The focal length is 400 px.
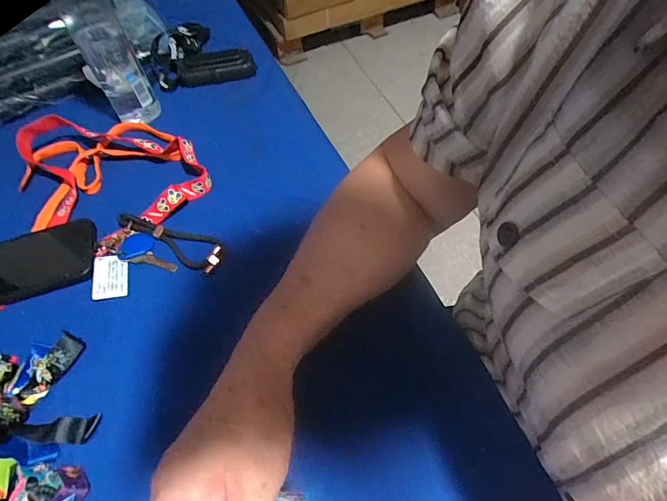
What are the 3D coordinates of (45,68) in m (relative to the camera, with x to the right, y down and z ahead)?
(-0.402, -0.254, 0.549)

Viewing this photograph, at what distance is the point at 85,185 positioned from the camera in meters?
0.46

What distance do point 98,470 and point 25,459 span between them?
0.05 meters

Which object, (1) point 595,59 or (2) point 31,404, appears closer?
(1) point 595,59

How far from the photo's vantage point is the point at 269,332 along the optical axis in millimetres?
261

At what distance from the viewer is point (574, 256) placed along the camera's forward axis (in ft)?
0.58

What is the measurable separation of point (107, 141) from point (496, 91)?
18.37 inches

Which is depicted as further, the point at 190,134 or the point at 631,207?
the point at 190,134

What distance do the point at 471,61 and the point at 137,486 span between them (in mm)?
369

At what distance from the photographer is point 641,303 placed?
16.3 centimetres

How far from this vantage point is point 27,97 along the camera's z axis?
549 millimetres

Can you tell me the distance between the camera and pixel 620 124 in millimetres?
168

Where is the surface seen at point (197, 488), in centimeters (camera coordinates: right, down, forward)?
(-7.0, 12.3, 20.4)

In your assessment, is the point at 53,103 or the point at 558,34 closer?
the point at 558,34

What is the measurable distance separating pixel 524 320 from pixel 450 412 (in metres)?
0.15

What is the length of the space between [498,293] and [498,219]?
1.53 inches

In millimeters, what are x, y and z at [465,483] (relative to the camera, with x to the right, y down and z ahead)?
(93, 164, 279)

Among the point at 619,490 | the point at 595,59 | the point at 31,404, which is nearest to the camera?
the point at 619,490

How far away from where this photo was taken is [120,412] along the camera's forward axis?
1.052 feet

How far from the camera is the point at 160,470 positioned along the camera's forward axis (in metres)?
0.21

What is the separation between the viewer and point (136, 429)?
1.027ft

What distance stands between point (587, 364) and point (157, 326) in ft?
1.10

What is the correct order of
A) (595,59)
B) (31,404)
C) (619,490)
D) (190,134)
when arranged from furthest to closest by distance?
(190,134)
(31,404)
(595,59)
(619,490)
